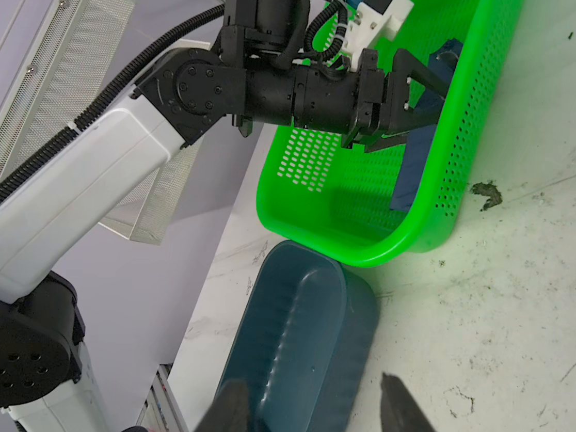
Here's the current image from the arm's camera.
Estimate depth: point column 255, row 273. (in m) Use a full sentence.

From where the picture was taken, point column 255, row 273 is about 0.591 m away.

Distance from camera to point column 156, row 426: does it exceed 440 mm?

yes

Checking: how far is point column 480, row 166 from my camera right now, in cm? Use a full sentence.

Relative to the camera, point column 480, row 166 sits at a depth of 32.3 cm.

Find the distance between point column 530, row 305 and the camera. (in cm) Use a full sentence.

Relative to the camera, point column 530, row 305 sits at a depth of 25.8 cm.

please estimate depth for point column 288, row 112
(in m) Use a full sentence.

The depth of point column 288, row 112 is 0.309 m.

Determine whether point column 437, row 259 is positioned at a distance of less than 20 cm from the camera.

no

